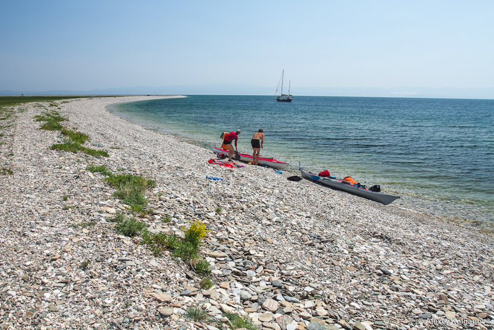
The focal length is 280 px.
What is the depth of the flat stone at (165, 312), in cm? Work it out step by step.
Endpoints: (158, 312), (173, 312)
Real span: about 27.1 cm
Span in pixels = 173 - 158 = 15 px
Depth = focal length * real span / span in pixels = 280 * 27.1 / 15 = 505.9 cm
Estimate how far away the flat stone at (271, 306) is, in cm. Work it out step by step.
Endpoints: (263, 302), (278, 308)
Real span: about 34.9 cm
Span in pixels = sqrt((278 - 263)^2 + (308 - 302)^2) = 16 px
Depth = focal length * real span / span in pixels = 280 * 34.9 / 16 = 610.8 cm
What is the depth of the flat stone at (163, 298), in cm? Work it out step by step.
Endpoints: (155, 297), (171, 298)
Real span: about 33.0 cm
Span in pixels = sqrt((171 - 155)^2 + (298 - 297)^2) = 16 px
Depth = focal length * real span / span in pixels = 280 * 33.0 / 16 = 577.5 cm
